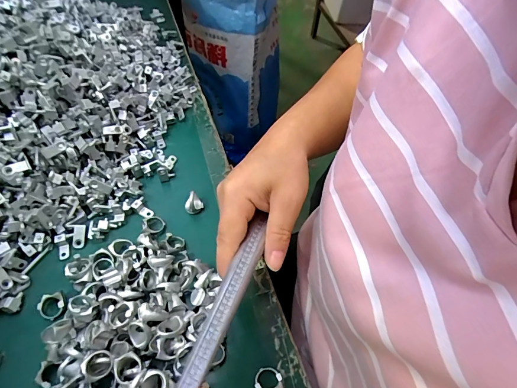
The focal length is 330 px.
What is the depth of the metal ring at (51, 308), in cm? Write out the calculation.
Opposite edges: (36, 306), (65, 306)
True span ≈ 2.5 cm
Span in pixels = 65 − 36 = 29 px
Depth = focal length × true span / span in pixels = 330 × 2.5 / 29 = 28.4 cm
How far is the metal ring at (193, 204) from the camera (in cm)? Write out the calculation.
Opposite edges: (190, 192), (203, 209)
True span ≈ 2.4 cm
Span in pixels = √((203 − 190)² + (209 − 192)²) = 21 px
Depth = focal length × true span / span in pixels = 330 × 2.4 / 21 = 37.7 cm
